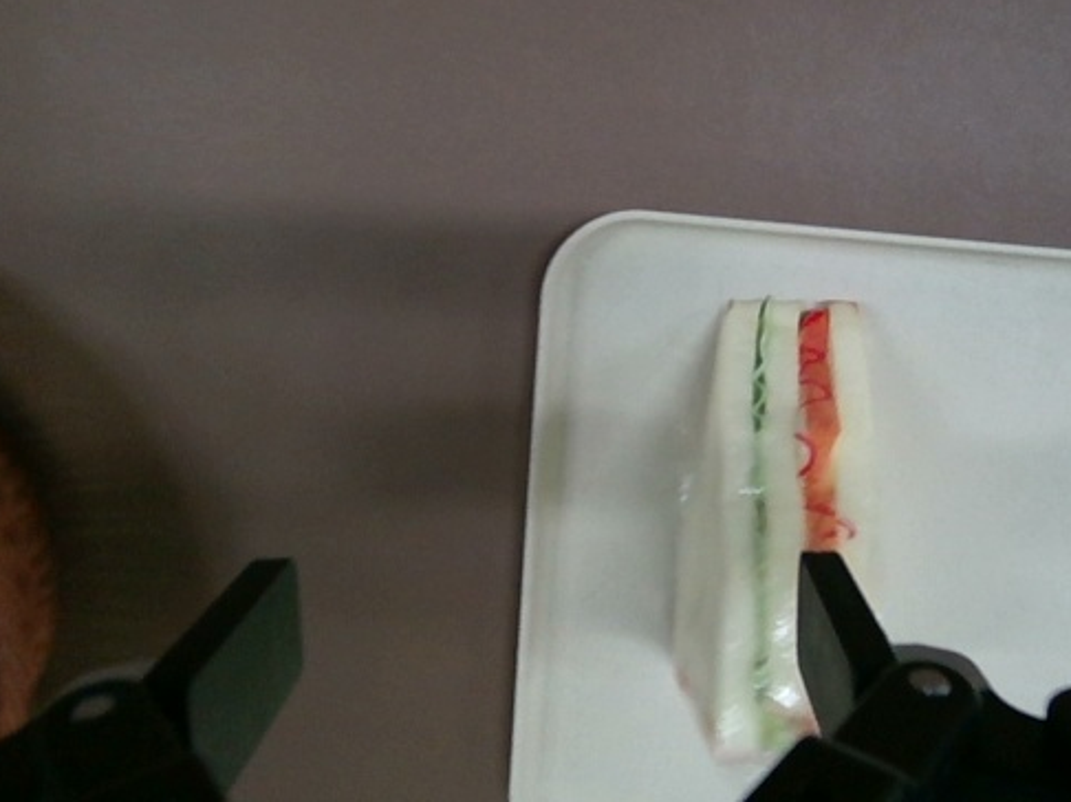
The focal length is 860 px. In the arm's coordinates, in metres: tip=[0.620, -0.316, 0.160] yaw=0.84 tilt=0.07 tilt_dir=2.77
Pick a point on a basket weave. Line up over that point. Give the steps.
Basket weave: at (1, 554)
Spot straight below the gripper: (636, 379)
Offset right in the image ≈ -0.209 m
Offset up in the image ≈ -0.048 m
Image right, in the arm's axes = (cos(yaw), sin(yaw)) = (cos(0.84), sin(0.84)) = (0.667, 0.745)
Image up, in the arm's axes = (-sin(yaw), cos(yaw)) = (-0.745, 0.667)
Move = offset right × image right + offset up × image up = -0.209 × (0.667, 0.745) + (-0.048) × (-0.745, 0.667) = (-0.104, -0.188) m
New position = tip + move = (0.620, -0.316) + (-0.104, -0.188) = (0.516, -0.504) m
Distance to move = √((-0.104)² + (-0.188)²) = 0.215 m
Already lined up (within 0.02 m)? 0.215 ≥ 0.02, so no
